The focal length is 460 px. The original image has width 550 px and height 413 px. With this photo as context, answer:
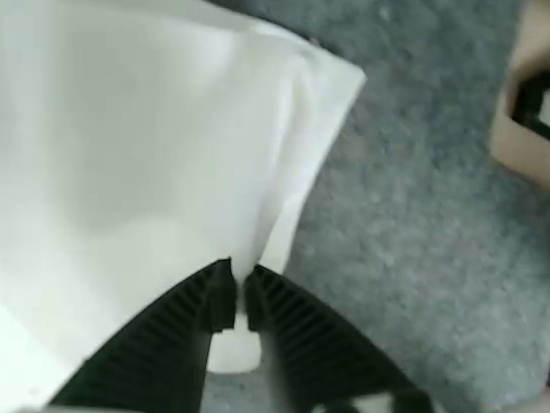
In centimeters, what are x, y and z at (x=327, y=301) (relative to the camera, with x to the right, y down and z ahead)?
(2.1, 3.9, 18.9)

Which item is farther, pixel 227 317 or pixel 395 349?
pixel 395 349

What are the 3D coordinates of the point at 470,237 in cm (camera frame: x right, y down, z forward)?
(7.2, 1.1, 17.3)

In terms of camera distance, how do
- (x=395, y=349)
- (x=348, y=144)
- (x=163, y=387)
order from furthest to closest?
(x=395, y=349), (x=348, y=144), (x=163, y=387)

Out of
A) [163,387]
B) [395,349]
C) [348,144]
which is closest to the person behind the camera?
[163,387]

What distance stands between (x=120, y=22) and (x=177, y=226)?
7.1 cm

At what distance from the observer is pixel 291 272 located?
17.4 cm

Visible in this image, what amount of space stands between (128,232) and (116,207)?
11 millimetres

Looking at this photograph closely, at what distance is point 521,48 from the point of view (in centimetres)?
12.4

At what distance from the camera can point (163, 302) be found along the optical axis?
0.126m

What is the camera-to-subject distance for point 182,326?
0.388ft

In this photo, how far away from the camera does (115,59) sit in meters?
0.139

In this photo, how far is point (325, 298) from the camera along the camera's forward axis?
0.615ft

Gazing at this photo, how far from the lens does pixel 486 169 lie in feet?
0.498

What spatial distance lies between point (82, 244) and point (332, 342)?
0.104m

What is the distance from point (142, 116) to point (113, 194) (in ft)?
0.104

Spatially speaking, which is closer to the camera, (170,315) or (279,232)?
(170,315)

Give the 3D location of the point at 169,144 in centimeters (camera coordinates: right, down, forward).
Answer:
(-3.6, -2.1, 15.2)

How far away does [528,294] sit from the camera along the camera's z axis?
0.203m

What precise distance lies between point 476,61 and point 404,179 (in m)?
0.040

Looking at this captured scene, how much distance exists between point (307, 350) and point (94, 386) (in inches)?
1.91

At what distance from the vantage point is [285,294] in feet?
0.444
